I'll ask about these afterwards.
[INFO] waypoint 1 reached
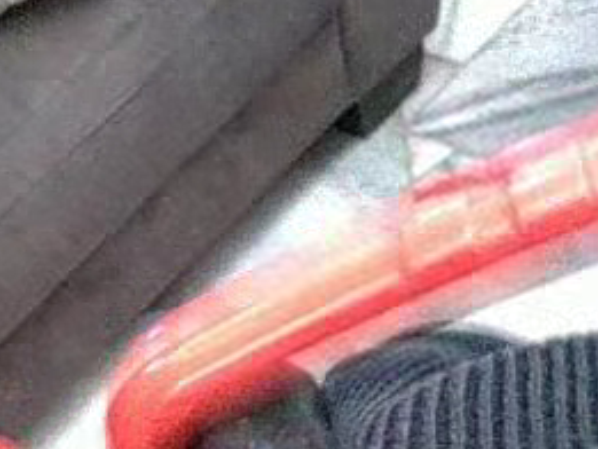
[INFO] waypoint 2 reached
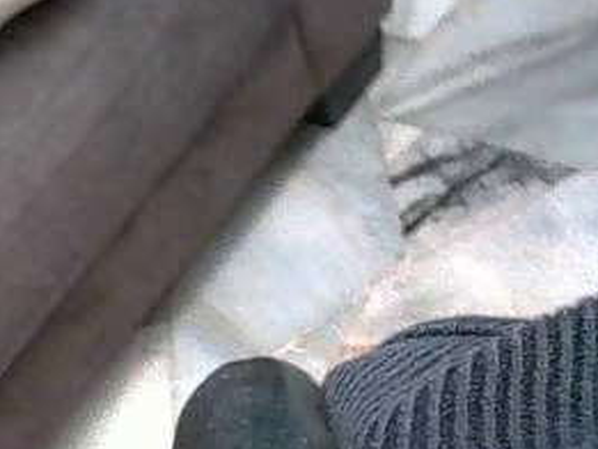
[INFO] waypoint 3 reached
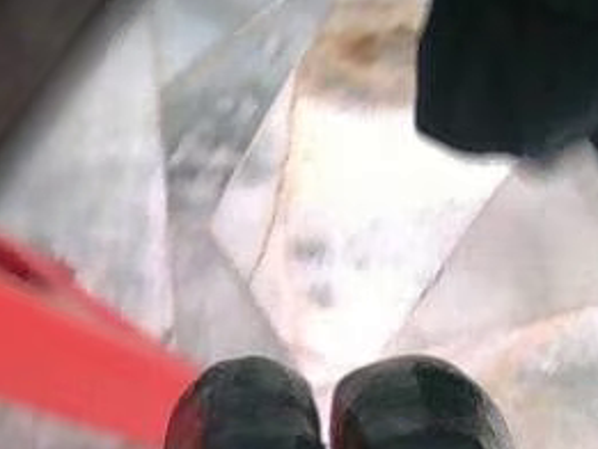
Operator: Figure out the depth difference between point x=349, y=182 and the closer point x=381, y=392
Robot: about 77.6 cm
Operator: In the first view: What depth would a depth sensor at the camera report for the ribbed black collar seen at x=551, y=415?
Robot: about 6.4 cm
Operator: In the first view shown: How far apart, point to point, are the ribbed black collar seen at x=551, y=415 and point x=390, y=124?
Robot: about 111.5 cm
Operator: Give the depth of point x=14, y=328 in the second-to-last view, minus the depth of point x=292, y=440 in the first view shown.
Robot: 69.1 cm
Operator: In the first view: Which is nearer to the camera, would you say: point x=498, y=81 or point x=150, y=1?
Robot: point x=150, y=1
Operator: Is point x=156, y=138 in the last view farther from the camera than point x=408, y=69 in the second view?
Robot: no
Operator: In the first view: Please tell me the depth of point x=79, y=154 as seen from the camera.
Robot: about 76.7 cm
